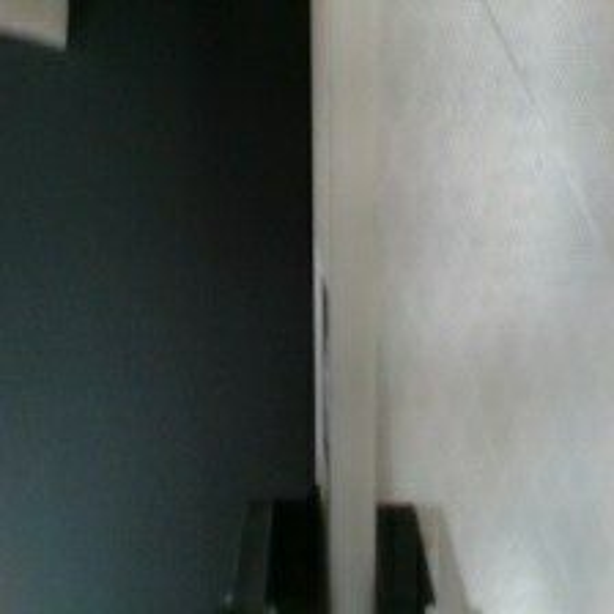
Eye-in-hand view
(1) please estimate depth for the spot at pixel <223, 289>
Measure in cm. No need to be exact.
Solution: 10cm
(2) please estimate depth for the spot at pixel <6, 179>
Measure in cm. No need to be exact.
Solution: 10cm
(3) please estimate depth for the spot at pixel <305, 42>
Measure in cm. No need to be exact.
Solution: 9cm
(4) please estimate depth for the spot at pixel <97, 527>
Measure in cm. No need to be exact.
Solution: 11cm
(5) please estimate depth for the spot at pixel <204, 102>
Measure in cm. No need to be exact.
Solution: 10cm
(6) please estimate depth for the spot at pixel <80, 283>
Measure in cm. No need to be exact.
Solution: 10cm
